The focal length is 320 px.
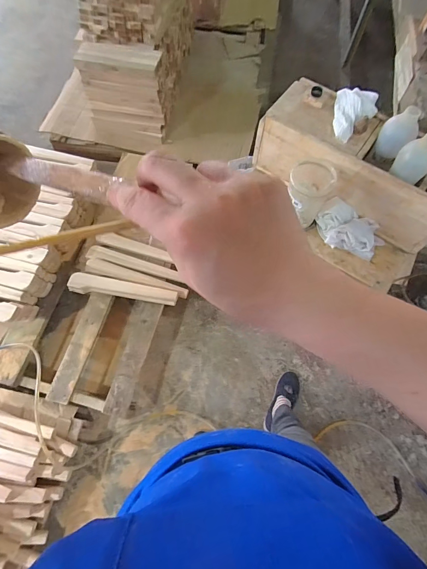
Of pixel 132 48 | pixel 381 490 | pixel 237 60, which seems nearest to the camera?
pixel 381 490

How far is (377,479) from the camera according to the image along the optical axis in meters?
1.189

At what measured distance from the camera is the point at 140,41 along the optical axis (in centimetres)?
134.3

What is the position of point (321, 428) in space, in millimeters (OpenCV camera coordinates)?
(423, 562, 1258)

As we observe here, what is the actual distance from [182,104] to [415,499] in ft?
6.507

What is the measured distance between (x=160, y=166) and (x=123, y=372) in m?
1.142

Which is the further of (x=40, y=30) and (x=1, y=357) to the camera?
(x=40, y=30)

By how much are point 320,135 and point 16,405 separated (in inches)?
51.77

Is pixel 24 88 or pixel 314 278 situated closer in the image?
pixel 314 278

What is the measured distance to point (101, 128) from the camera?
158.8cm

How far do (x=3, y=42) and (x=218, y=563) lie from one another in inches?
107.47

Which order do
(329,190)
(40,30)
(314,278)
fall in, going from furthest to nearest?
(40,30) → (329,190) → (314,278)

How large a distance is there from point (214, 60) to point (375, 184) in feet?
4.644

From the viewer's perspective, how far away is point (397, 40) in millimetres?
980

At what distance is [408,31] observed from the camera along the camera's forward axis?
928 millimetres

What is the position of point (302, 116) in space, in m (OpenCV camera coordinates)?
(0.226, -0.426, 0.814)

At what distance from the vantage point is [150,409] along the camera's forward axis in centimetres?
125.4

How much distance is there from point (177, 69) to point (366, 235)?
1351 mm

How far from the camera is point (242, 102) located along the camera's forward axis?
1.646 metres

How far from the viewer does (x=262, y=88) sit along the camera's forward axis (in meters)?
1.687

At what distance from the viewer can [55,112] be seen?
1.664 metres

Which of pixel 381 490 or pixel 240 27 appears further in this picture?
pixel 240 27

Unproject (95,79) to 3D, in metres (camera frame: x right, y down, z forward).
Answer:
(-0.503, -0.872, 1.369)
